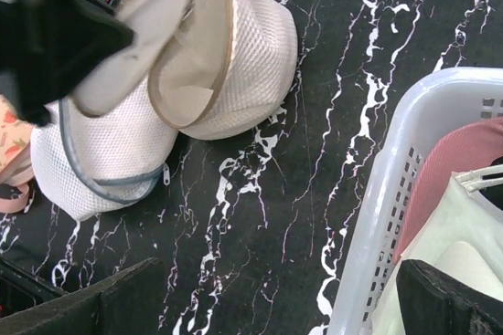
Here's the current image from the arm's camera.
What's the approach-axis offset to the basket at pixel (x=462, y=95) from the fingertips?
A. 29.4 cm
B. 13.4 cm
B
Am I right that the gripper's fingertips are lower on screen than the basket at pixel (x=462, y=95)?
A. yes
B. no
A
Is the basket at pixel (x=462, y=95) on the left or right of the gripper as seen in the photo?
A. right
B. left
A
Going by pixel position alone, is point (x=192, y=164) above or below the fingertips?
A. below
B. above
B
